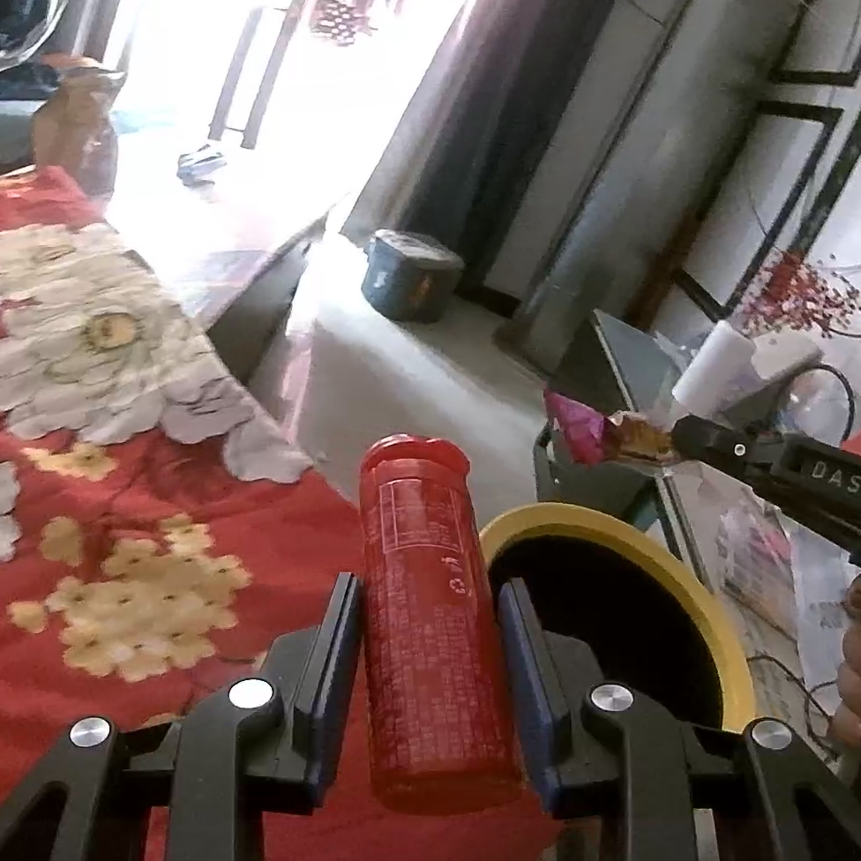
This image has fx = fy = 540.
Quick one: is the red can under 1.1 cm wide? Return a boolean.
false
Can you measure the yellow-rimmed bin at column 622, row 551 to the red can at column 428, row 631, in cm?
39.5 cm
The red can vs the wrapper, which is nearer the lens?
the red can
